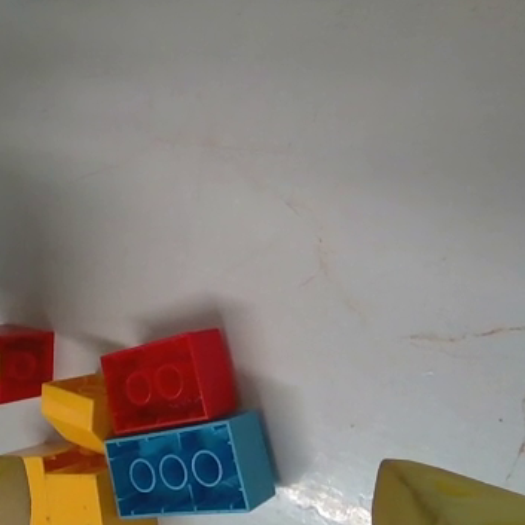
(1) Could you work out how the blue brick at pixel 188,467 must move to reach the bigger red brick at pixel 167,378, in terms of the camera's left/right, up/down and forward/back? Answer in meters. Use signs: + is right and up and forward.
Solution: -0.008, 0.031, 0.008
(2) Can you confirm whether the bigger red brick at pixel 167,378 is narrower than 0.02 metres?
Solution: No.
